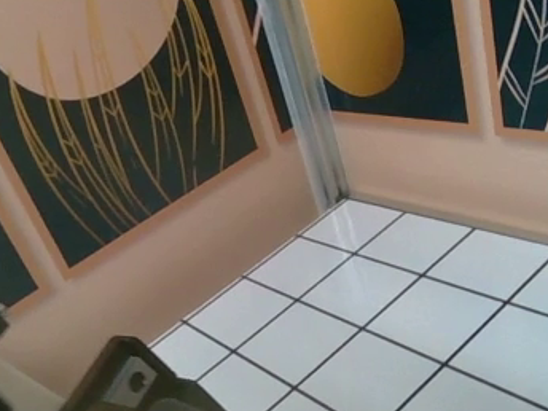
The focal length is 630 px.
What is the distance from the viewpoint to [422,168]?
0.829 metres

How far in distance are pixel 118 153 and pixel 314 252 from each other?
0.899ft

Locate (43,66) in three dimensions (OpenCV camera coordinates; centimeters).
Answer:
(-24.8, -15.0, 67.0)

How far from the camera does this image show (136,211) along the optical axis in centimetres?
77.1

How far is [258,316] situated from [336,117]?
0.320 meters

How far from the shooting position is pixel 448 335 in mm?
618

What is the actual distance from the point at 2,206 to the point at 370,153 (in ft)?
1.597

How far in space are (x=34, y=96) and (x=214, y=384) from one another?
36.5cm

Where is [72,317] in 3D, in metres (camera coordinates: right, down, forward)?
(-0.244, 0.136, 0.734)

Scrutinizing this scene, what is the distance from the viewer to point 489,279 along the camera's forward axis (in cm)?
67.4

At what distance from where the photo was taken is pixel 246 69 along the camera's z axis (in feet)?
2.763

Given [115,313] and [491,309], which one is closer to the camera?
[491,309]

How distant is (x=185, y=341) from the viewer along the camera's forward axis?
2.373ft

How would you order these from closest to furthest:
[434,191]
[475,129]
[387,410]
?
[387,410]
[475,129]
[434,191]

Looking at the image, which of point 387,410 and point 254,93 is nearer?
point 387,410

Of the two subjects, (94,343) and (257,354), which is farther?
(94,343)

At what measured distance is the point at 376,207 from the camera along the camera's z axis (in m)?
0.866

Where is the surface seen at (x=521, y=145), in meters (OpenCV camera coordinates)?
(0.259, -0.061, 0.705)

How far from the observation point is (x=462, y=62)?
27.91 inches

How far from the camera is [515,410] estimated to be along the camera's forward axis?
522 millimetres

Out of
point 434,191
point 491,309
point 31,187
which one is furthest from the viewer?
point 434,191

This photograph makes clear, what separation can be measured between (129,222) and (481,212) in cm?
42.8

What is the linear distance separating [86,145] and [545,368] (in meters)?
0.520
